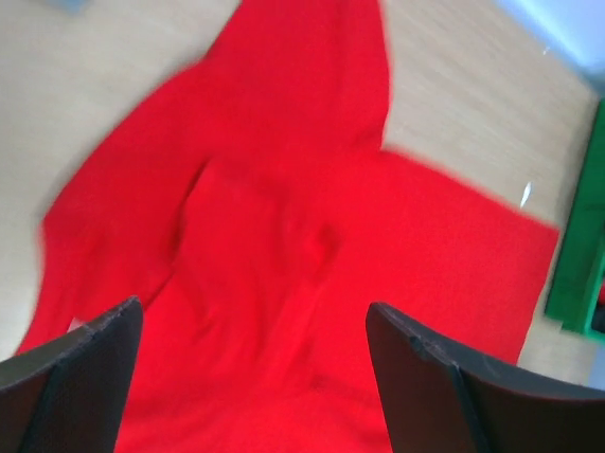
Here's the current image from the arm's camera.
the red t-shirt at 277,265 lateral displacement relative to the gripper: 14 millimeters right.
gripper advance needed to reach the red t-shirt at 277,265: 150 millimeters.
